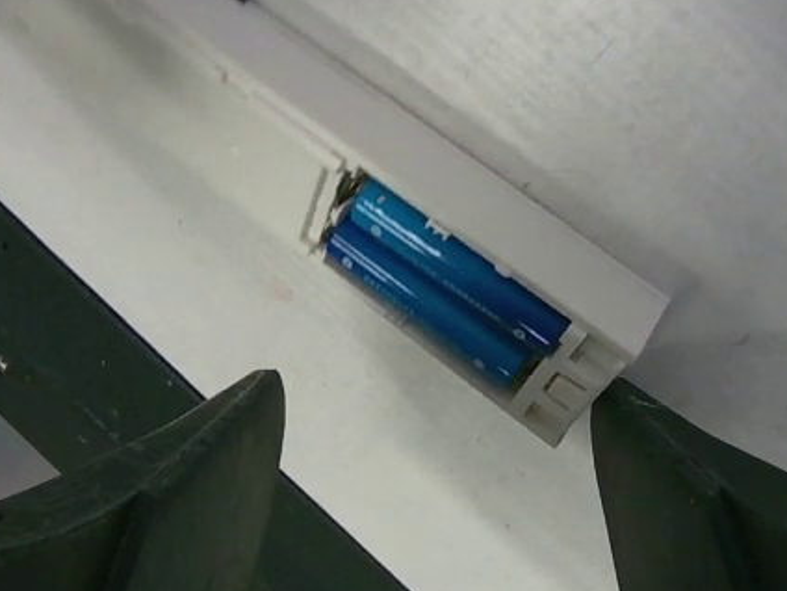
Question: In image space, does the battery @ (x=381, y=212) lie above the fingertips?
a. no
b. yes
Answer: b. yes

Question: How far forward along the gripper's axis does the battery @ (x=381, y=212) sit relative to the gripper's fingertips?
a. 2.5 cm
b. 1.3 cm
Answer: b. 1.3 cm

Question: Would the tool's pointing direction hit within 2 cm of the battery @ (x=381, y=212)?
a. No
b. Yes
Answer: a. No

